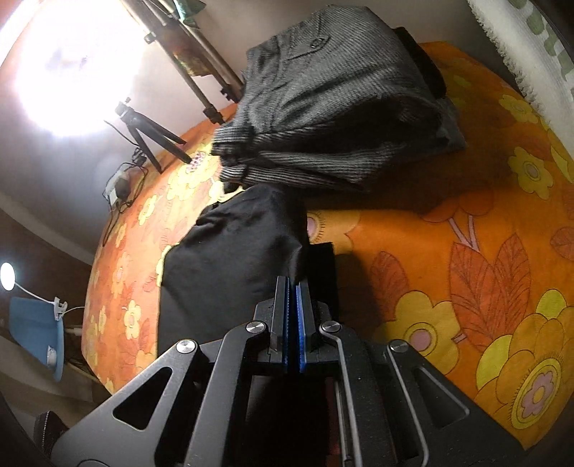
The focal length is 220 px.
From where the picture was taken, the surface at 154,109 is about 43.2 centimetres away.
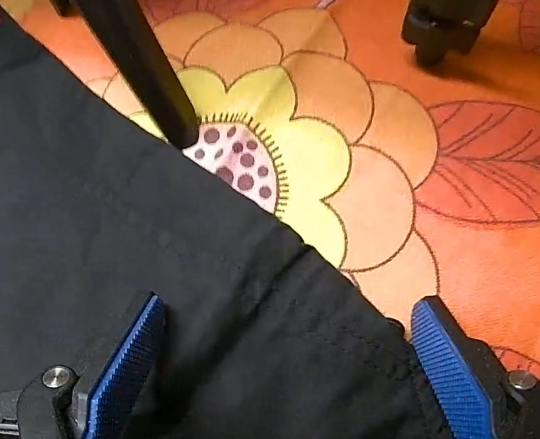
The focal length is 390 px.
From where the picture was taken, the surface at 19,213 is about 12.9 centimetres away.
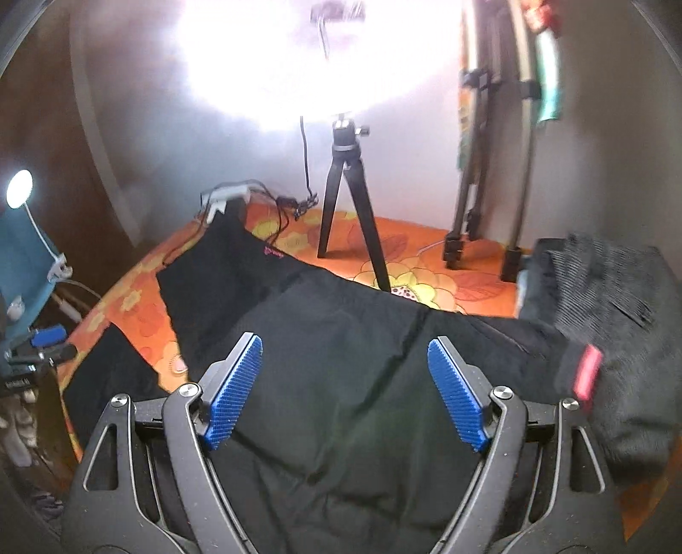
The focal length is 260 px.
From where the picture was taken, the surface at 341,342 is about 26.9 centimetres away.
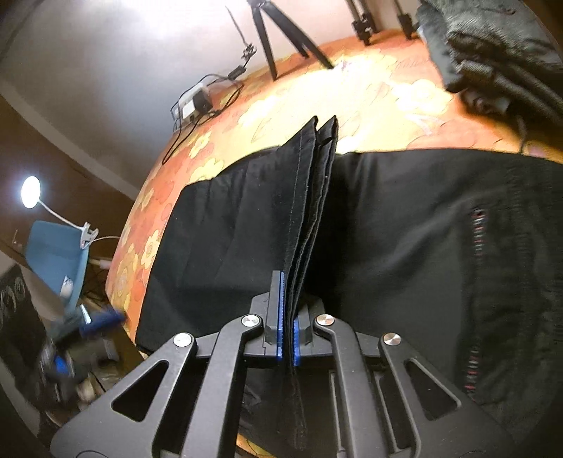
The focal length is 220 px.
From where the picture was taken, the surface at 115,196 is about 155.3 centimetres away.
